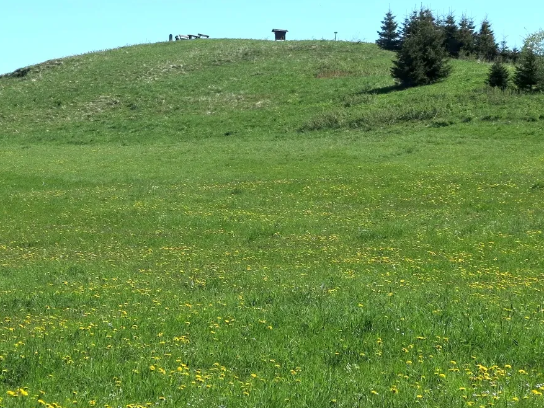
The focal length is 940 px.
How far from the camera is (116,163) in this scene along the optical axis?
187 feet

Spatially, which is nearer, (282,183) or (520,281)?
(520,281)

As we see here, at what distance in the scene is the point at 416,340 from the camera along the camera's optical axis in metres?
15.3

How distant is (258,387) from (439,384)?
246cm

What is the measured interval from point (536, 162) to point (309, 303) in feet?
112

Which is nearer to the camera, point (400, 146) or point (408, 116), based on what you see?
point (400, 146)

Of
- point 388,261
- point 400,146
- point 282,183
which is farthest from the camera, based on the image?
point 400,146

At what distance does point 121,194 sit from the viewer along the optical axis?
4195 cm

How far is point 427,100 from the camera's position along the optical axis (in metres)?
77.0

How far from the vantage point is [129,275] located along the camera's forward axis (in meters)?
22.8

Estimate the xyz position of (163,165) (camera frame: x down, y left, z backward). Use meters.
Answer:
(-2.29, 6.40, -55.54)

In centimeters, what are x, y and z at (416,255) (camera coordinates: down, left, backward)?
(136, -384, -2501)

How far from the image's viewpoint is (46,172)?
5327cm

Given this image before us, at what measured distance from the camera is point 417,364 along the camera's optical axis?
13.9 meters

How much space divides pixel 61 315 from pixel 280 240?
459 inches

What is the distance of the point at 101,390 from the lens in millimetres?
12424

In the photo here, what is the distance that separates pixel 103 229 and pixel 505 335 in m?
19.4

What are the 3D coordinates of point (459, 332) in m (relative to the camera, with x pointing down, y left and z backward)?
(2.13, -3.10, -15.54)

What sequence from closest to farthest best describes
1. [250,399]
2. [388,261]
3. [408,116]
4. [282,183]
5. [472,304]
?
1. [250,399]
2. [472,304]
3. [388,261]
4. [282,183]
5. [408,116]

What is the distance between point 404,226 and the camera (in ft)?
97.3

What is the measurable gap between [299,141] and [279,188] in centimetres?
2337

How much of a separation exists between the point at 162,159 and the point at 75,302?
3979 cm

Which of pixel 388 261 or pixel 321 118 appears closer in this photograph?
pixel 388 261
